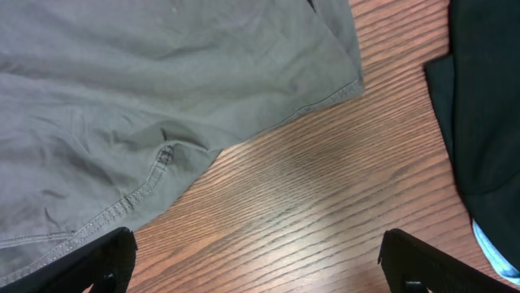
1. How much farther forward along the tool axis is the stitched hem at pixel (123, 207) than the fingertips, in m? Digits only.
0.148
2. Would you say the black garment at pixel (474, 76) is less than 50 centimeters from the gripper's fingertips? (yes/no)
Yes
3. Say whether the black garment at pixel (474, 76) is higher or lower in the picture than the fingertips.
Higher
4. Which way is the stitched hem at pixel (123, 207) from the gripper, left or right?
left
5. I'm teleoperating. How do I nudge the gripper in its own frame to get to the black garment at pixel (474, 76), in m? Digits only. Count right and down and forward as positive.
0.168, -0.035, 0.137
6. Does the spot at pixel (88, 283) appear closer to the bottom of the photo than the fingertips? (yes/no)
Yes
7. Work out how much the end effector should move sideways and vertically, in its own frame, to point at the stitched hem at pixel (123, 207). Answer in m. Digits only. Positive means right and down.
-0.140, 0.100
